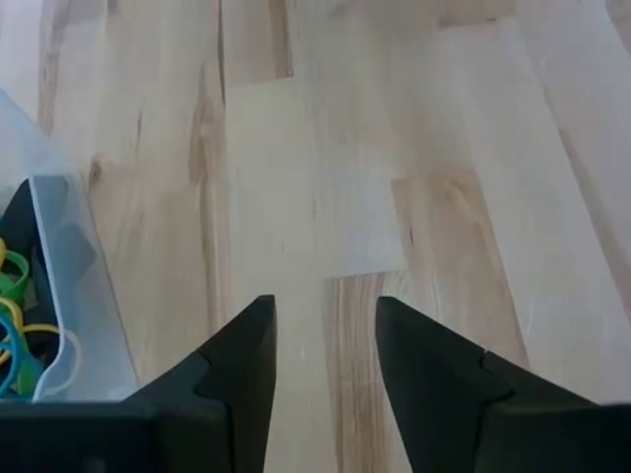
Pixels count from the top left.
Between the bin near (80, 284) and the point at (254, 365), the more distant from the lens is the bin near (80, 284).
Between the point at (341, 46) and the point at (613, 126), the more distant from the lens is the point at (341, 46).
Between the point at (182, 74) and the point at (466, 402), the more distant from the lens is the point at (182, 74).
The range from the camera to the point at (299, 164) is 23.6 cm.
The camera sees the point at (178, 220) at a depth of 23.4 cm.
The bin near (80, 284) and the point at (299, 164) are 13.7 cm apart.
